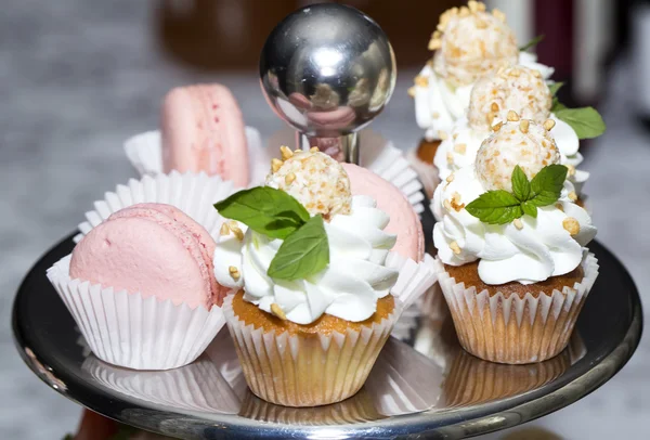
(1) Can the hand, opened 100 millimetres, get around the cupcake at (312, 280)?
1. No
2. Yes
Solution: 2
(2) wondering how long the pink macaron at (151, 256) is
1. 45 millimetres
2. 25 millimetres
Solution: 1
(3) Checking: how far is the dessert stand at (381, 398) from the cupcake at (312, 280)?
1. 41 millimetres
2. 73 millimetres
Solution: 1
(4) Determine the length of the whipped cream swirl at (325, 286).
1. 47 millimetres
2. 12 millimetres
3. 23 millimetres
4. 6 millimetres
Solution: 1
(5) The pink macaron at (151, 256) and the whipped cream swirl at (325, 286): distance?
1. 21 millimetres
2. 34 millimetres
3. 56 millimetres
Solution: 3
